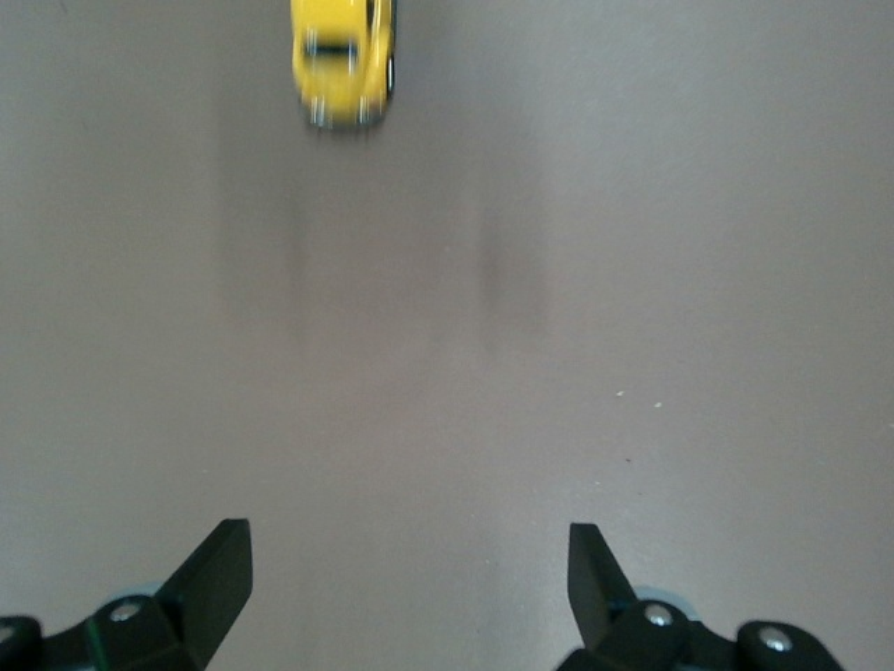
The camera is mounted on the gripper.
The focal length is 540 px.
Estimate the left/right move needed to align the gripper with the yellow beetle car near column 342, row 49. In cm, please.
left 3.4 cm
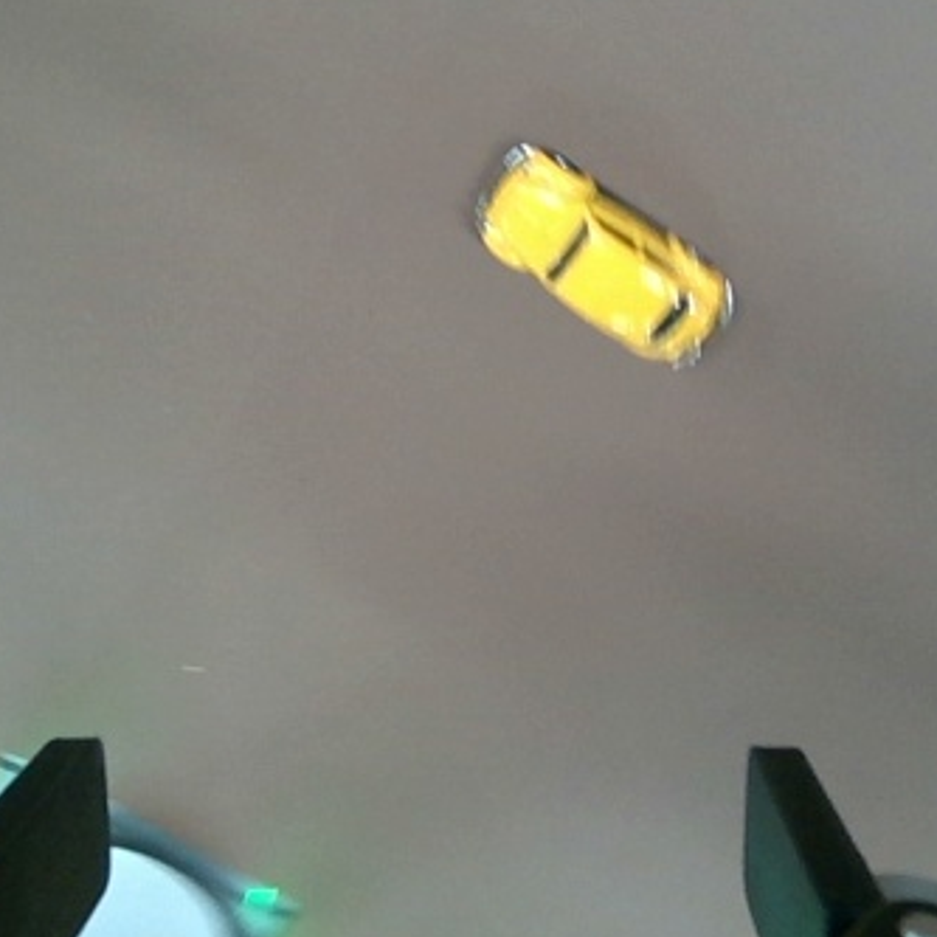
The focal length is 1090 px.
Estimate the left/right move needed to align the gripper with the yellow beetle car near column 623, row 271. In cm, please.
right 5.9 cm
